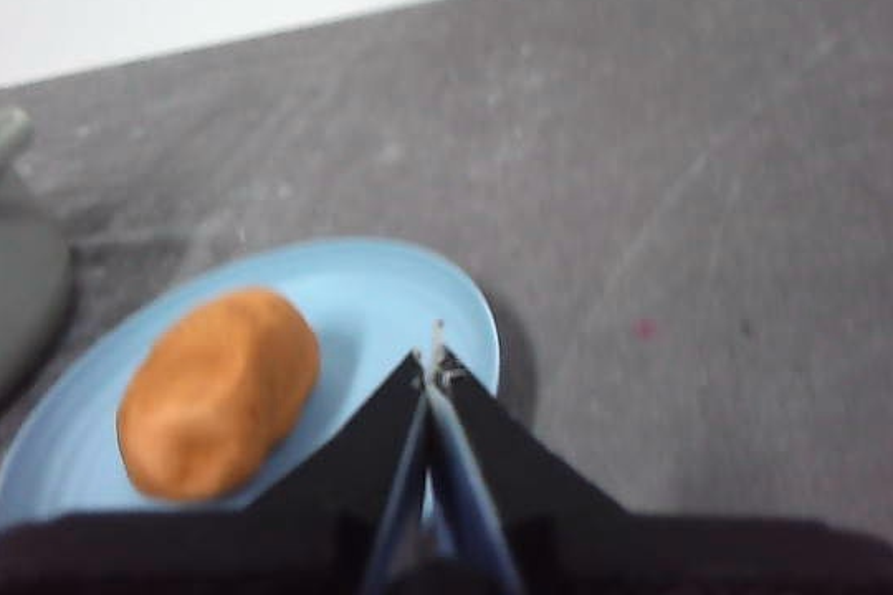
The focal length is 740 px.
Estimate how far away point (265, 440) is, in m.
0.269
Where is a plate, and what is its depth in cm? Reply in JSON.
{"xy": [387, 295], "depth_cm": 35.0}
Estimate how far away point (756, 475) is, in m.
0.234
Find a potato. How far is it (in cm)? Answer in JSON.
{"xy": [217, 394], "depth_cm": 25.3}
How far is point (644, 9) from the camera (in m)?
0.579
